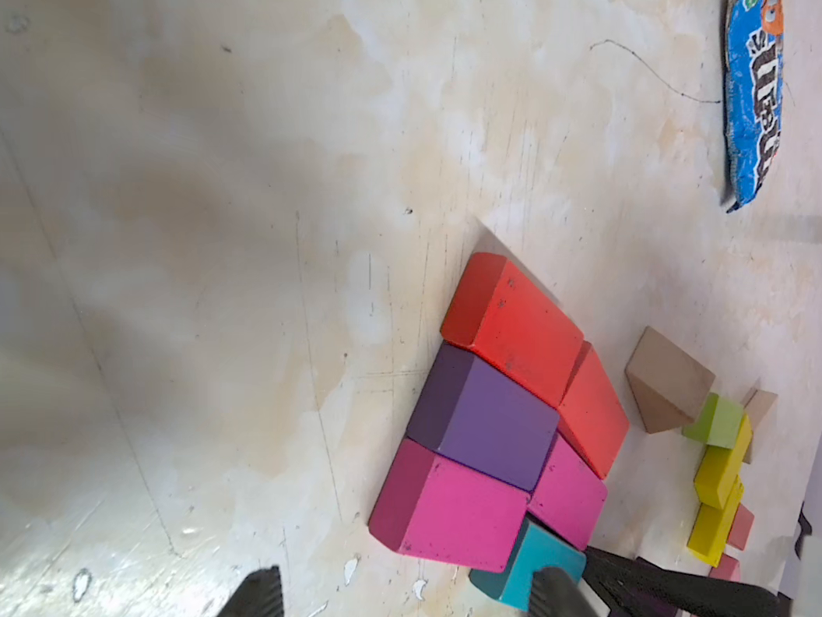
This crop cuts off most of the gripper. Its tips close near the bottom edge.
jaw tips to the small teal block at pixel (542, 551) forward along the approach axis	79 millimeters
jaw tips to the tan block at pixel (671, 382) forward along the approach axis	155 millimeters
jaw tips to the orange-red block at pixel (505, 320) forward along the approach axis	83 millimeters
the small teal block at pixel (542, 551) left-right relation to gripper	right
the tan block at pixel (671, 382) left-right relation to gripper	right
